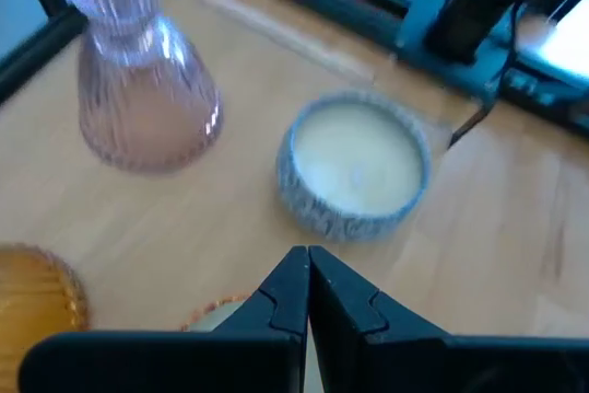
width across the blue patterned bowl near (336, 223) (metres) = 0.057
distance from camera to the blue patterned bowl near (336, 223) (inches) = 5.4
